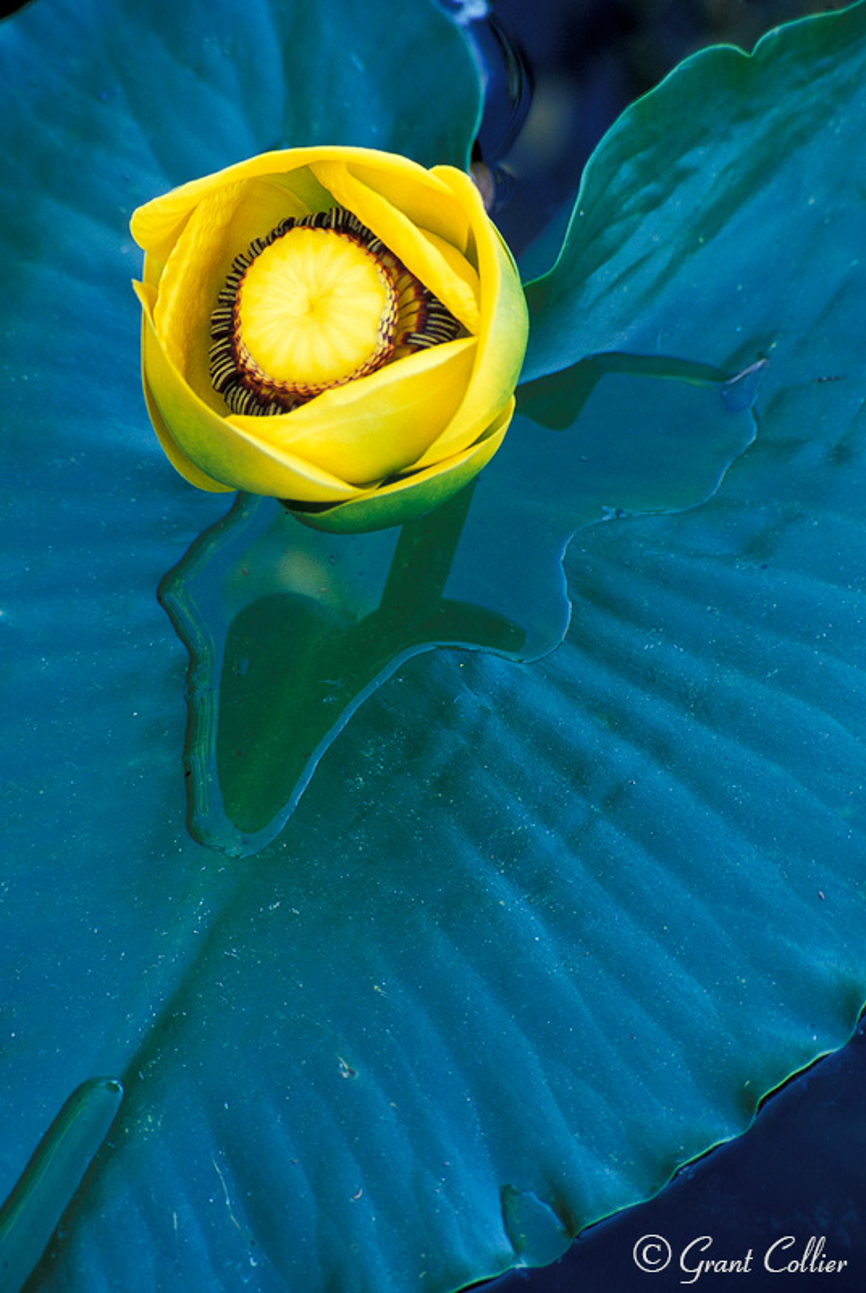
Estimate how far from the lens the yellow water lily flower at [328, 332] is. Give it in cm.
19.3 cm
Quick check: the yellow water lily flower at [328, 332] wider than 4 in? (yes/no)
No
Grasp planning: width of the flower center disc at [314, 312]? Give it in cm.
2.5 cm
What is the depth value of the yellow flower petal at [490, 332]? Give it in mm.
185 mm
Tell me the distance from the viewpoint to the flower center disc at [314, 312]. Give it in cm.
19.2 cm
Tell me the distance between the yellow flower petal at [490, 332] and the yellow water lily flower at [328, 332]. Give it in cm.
2.5 cm
